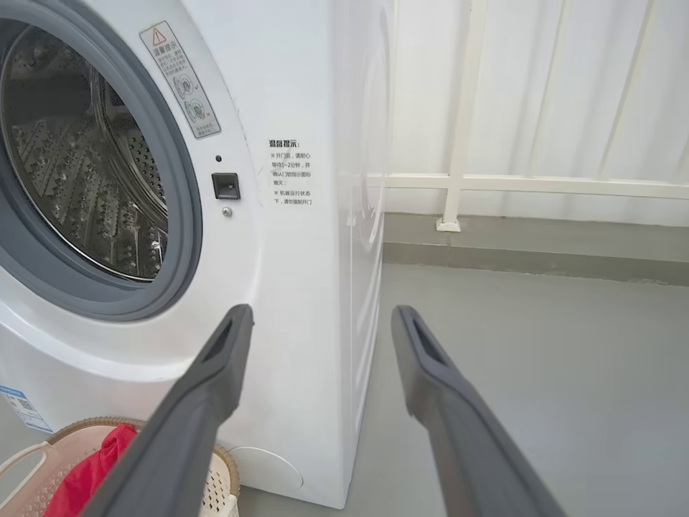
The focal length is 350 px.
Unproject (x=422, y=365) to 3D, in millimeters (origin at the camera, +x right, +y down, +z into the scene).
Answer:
(17, 23, 78)

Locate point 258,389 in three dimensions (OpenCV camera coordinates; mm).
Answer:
(-88, 133, 353)

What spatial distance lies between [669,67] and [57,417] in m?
1.474

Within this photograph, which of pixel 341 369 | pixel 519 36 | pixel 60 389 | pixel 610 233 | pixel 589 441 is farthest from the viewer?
pixel 610 233

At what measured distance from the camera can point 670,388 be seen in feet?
2.127

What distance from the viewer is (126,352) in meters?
0.402

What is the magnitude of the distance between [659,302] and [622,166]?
14.89 inches

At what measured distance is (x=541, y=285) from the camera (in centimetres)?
95.1

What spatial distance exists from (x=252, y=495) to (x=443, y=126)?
0.943 meters

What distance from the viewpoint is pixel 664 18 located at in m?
0.844

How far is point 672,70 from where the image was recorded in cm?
88.8

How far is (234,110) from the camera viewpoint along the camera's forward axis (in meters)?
0.242

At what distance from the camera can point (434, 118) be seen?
978 mm

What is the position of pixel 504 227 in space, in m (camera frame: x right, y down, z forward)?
(0.473, -0.093, 1.099)

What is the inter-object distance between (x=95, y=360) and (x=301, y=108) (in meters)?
0.414

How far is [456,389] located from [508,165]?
1.097m

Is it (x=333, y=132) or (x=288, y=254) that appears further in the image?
(x=288, y=254)

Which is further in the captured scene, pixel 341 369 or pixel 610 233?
pixel 610 233

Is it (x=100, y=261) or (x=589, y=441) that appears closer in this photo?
(x=100, y=261)

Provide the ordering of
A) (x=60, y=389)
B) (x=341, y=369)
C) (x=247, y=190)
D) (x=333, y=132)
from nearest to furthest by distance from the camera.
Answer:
(x=333, y=132) < (x=247, y=190) < (x=341, y=369) < (x=60, y=389)

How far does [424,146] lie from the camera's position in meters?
1.018

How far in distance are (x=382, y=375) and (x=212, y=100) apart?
56.5cm

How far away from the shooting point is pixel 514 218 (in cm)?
115.0
